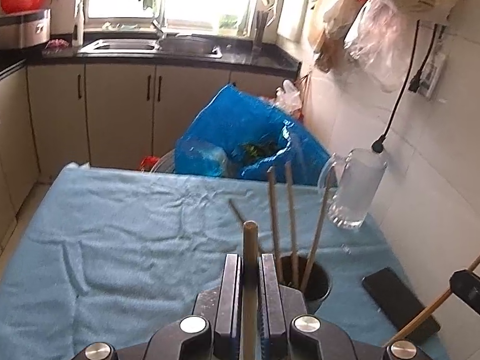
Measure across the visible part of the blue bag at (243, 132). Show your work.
Real size ≈ 37.4 cm
Opposite edges: (189, 128), (316, 139)
Size in pixels = √((316 - 189)² + (139 - 128)²) = 127 px
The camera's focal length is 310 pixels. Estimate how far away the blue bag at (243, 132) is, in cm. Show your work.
Distance = focal length · real size / size in pixels = 310 · 37.4 / 127 = 91.3 cm
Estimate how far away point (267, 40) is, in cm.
183.8
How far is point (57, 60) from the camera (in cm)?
123.9
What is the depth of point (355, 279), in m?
0.51
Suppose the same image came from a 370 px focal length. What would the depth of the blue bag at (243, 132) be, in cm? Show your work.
Distance = focal length · real size / size in pixels = 370 · 37.4 / 127 = 109.0 cm
